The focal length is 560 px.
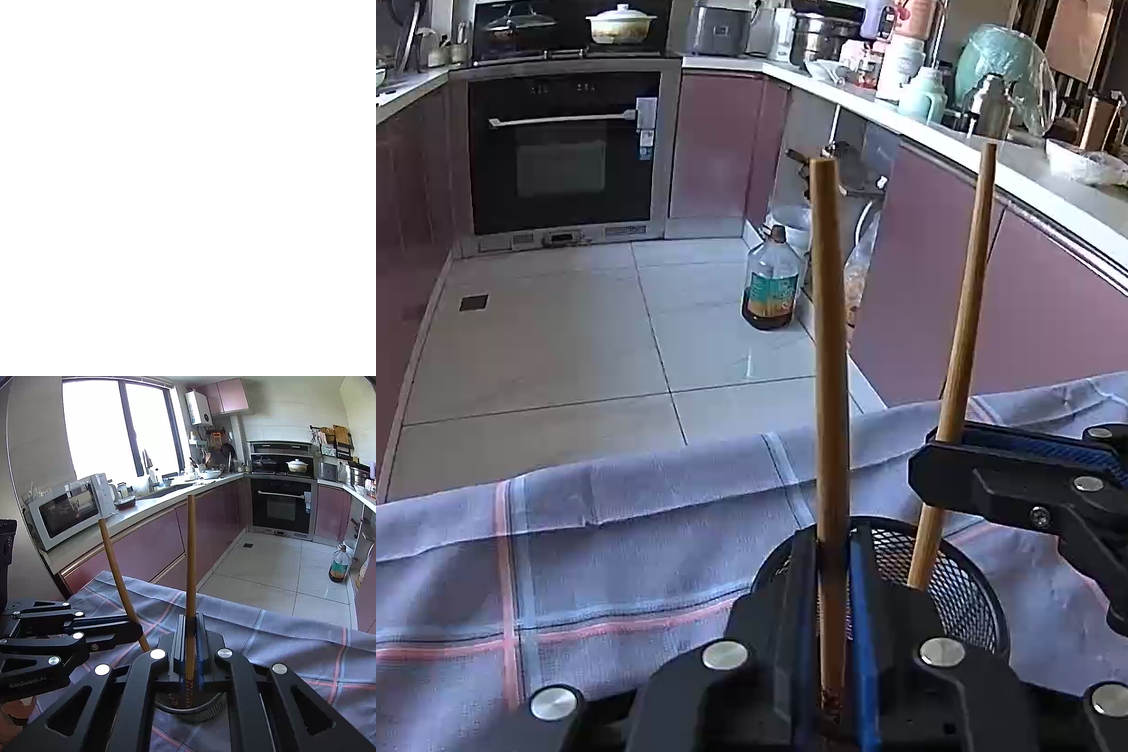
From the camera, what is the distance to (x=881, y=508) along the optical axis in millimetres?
339

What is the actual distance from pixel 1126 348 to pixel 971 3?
1.335 metres

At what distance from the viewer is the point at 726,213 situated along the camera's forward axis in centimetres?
236.4

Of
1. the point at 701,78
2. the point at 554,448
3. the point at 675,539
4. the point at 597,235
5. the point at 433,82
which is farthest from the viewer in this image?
the point at 597,235

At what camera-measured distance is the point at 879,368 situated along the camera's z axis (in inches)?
55.80

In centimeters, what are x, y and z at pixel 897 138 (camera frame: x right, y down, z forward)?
(34.6, -59.6, 126.8)

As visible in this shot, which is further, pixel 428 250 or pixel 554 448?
pixel 428 250

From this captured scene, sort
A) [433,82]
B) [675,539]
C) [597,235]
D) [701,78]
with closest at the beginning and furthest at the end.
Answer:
[675,539]
[433,82]
[701,78]
[597,235]

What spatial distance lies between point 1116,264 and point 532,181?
6.719 feet

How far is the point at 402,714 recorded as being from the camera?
20.0cm

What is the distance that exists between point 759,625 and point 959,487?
0.078m

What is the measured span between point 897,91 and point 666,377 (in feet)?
3.591

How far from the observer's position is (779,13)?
6.609 feet

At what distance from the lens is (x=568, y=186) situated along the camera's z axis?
6.858 feet

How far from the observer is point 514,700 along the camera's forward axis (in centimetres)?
22.2

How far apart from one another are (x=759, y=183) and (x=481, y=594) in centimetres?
217.9

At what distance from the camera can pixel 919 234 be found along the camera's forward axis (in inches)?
45.98

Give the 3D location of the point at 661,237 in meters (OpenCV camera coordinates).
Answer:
(-0.405, -0.599, 2.354)

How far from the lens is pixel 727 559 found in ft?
1.008

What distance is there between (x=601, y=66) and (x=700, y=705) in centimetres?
220.6

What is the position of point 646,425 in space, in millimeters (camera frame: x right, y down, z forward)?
(-280, 127, 1460)

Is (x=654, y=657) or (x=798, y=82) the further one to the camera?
(x=798, y=82)

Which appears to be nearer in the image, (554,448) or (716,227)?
(554,448)
